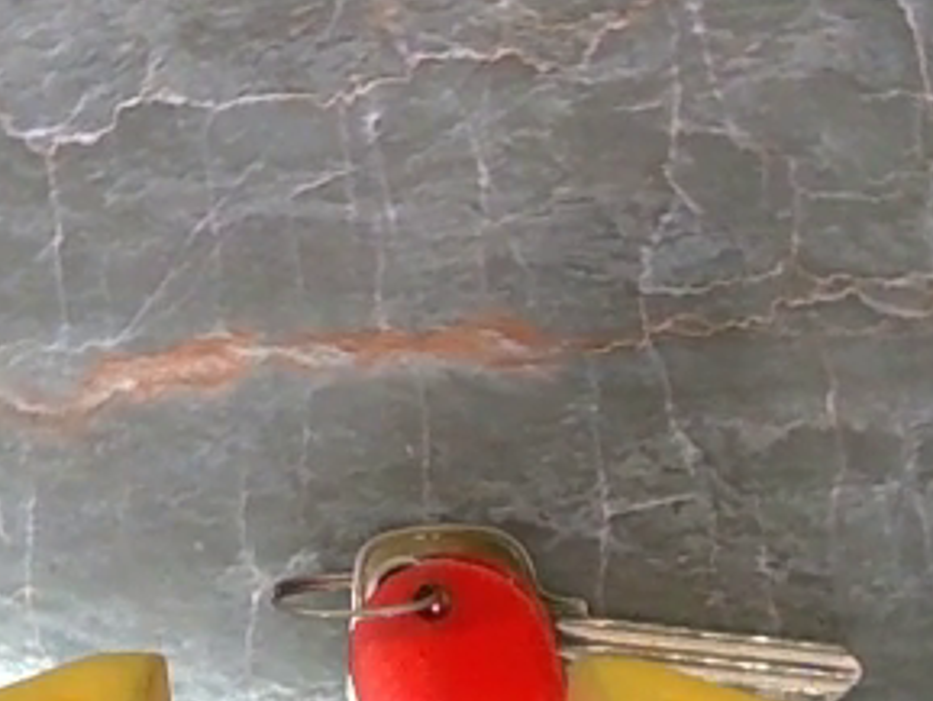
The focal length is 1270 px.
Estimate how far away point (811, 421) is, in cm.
13.1
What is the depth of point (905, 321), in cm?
13.0
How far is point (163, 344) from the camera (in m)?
0.14
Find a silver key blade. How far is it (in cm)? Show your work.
Pixel: (802, 676)
Opposite edges: (563, 647), (858, 682)
Size in the image = √((858 − 563)² + (682 − 647)²) = 297 px
True size ≈ 3.0 cm
Depth = focal length × true size / size in the image = 1270 × 3.0 / 297 = 12.8 cm
